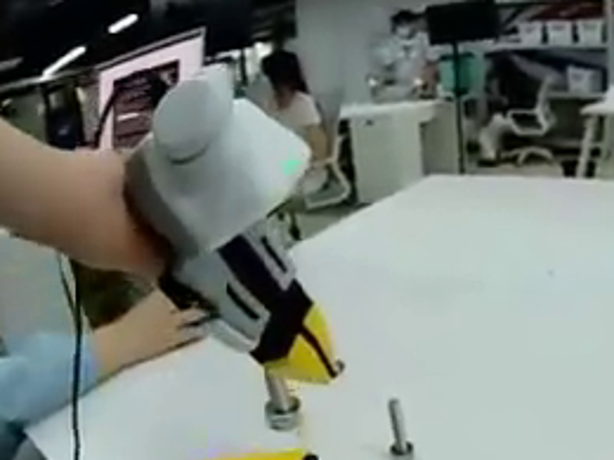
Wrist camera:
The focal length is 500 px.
The spot at (50, 196) and the stud at (400, 432) differ in depth, and the closer of them is the spot at (50, 196).
The spot at (107, 369) lies at roughly 0.605 metres from the camera.
The real-world distance between the spot at (348, 36) and the stud at (400, 432) is approximately 6.367 metres.
The camera sees the spot at (239, 133) at a depth of 0.222 metres.
Seen from the camera, of the spot at (506, 69) and the spot at (527, 201) the further one is the spot at (506, 69).
The distance from the camera to the spot at (400, 27) is 5.181 metres.
The 3D distance between the spot at (239, 133) and the spot at (107, 369) comes to 0.503 metres.
